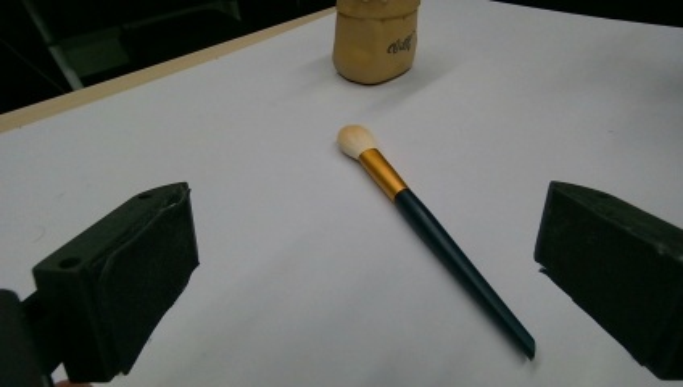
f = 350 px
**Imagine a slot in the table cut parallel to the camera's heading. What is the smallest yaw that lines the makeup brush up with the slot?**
approximately 25 deg

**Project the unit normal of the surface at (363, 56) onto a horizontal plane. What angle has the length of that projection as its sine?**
approximately 82 deg

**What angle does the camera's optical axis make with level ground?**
approximately 42 deg

